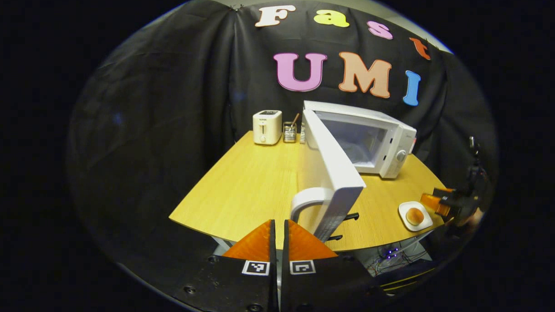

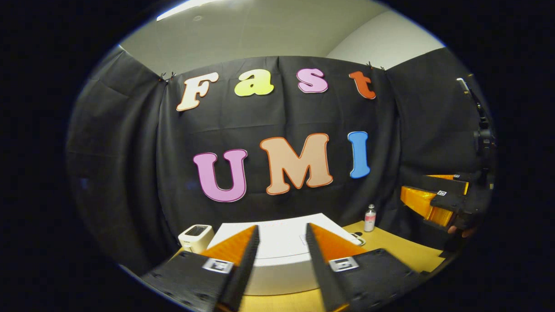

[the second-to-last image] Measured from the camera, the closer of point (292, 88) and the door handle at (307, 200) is the door handle at (307, 200).
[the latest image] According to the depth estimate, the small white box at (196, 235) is 46 centimetres from the camera.
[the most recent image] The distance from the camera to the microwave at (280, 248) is 29 centimetres.
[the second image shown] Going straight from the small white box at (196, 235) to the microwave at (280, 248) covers 41 centimetres.
